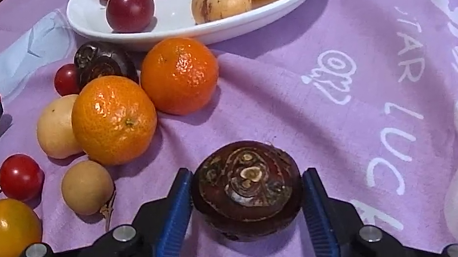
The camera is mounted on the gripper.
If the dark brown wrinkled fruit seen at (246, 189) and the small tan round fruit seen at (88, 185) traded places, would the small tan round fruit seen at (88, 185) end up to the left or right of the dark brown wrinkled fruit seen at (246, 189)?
Right
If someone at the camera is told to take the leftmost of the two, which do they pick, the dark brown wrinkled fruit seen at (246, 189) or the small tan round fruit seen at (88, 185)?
The small tan round fruit
